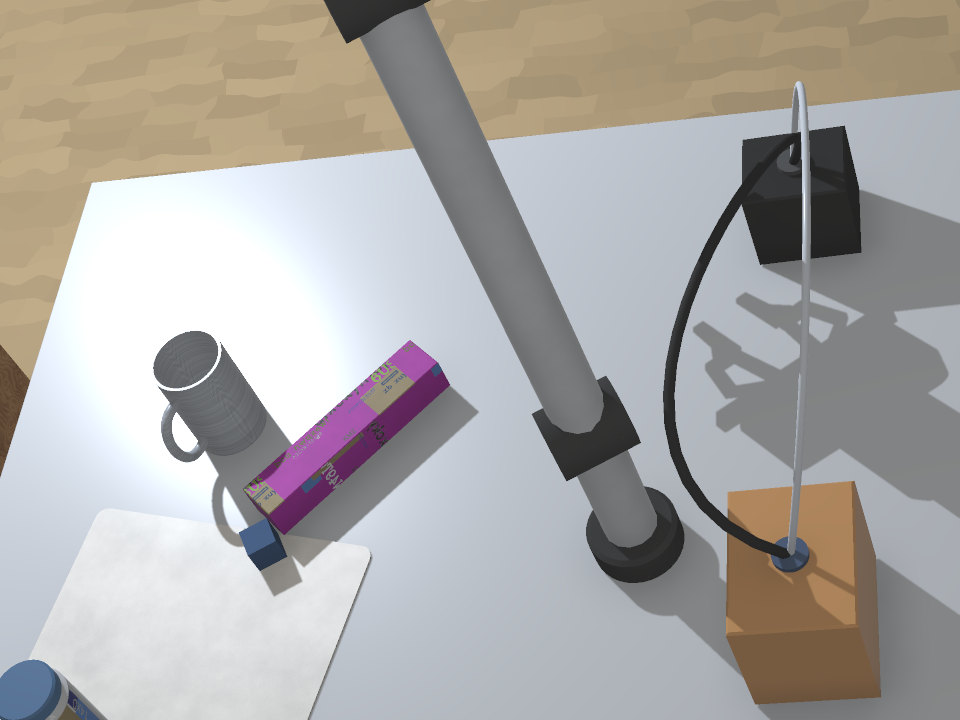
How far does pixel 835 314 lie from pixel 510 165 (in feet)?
1.29

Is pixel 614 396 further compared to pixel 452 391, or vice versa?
pixel 452 391

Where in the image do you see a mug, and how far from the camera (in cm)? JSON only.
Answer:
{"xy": [208, 402], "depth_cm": 181.3}

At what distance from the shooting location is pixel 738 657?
150.2 cm

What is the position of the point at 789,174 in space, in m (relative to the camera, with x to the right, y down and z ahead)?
(0.273, -0.164, 1.751)

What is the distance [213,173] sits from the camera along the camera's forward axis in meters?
2.11

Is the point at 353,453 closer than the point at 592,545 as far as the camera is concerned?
No

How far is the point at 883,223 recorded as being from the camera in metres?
1.80

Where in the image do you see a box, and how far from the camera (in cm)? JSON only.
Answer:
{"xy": [346, 437], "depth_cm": 179.6}

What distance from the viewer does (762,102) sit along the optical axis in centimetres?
280.4

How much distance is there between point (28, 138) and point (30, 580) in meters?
1.52

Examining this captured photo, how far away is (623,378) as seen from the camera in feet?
5.88

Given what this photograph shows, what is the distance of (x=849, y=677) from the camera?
1514 millimetres

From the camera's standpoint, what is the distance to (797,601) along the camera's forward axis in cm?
147.3

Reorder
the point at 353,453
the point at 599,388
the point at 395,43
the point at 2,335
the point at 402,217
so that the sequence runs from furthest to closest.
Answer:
the point at 2,335
the point at 402,217
the point at 353,453
the point at 599,388
the point at 395,43

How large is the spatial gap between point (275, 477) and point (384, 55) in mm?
626

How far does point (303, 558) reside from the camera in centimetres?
177.9

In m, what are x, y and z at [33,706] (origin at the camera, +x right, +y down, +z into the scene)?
(-0.358, 0.278, 1.591)

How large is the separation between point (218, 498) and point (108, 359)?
0.23m
